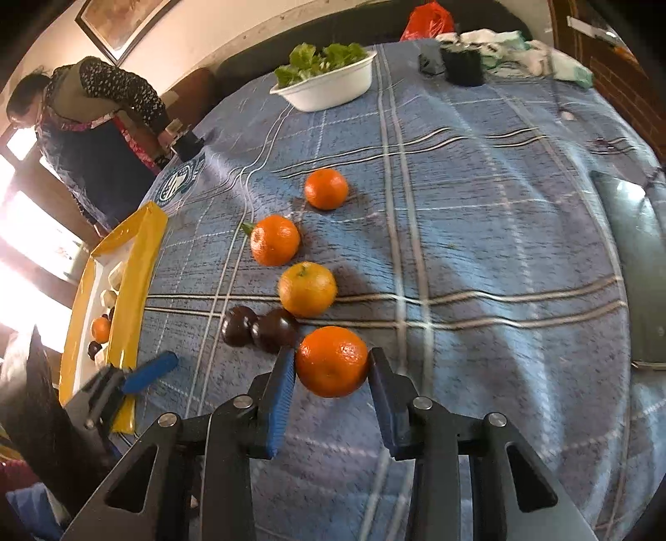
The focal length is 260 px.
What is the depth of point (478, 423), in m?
0.067
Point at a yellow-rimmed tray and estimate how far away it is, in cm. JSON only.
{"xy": [135, 241], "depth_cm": 25.3}
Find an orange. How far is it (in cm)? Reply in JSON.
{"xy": [331, 357], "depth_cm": 10.5}
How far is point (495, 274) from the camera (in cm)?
12.7
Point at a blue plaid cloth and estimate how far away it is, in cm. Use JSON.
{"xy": [470, 254], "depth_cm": 13.8}
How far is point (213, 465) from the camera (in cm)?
4.9
